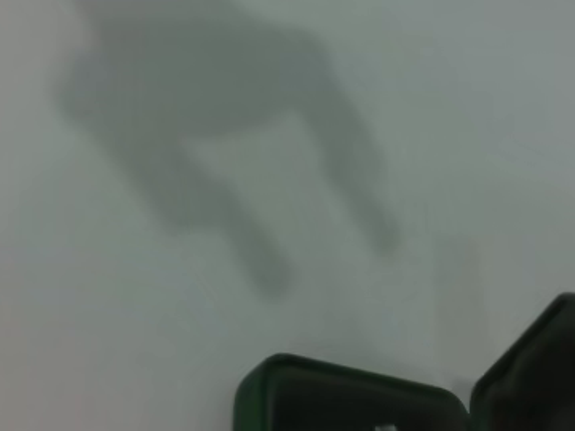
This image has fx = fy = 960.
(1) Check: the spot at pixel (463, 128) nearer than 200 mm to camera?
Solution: nope
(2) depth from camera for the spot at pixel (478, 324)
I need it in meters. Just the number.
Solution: 0.329
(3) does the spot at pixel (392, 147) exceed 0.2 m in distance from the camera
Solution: yep
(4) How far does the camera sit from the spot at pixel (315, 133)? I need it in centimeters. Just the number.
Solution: 34.1
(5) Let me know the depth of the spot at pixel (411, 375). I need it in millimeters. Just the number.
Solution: 303
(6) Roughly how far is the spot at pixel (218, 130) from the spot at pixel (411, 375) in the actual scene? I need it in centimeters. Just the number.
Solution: 10.1
